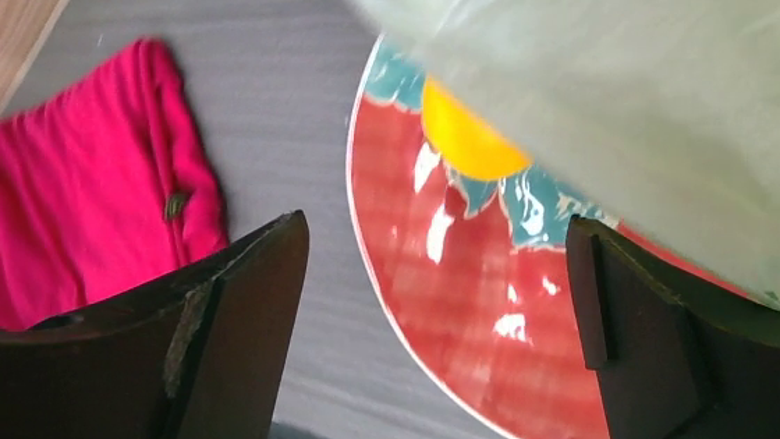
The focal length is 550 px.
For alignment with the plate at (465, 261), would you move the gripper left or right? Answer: Right
